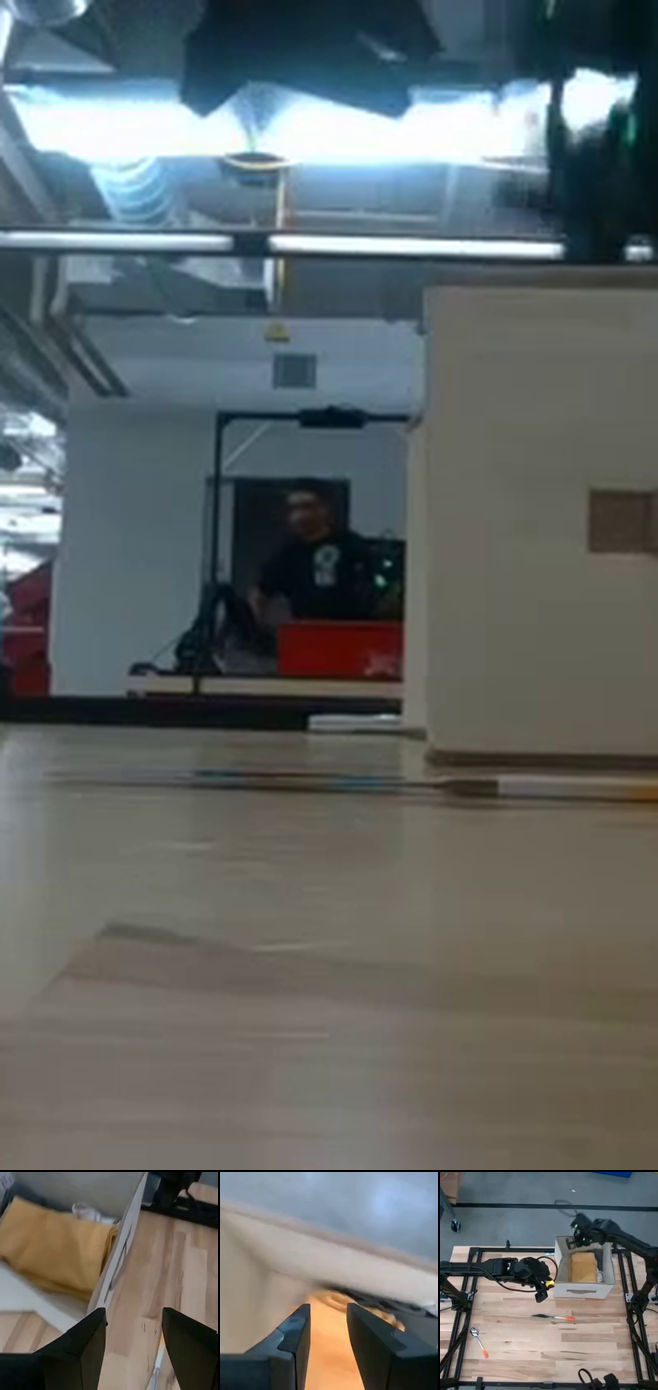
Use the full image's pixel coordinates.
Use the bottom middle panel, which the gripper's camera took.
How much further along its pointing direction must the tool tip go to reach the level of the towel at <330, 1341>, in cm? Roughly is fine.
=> 11 cm
